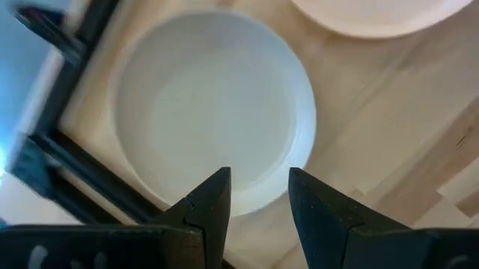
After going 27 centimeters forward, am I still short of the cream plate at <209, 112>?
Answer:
no
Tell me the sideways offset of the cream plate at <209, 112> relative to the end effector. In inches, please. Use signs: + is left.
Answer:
1.8
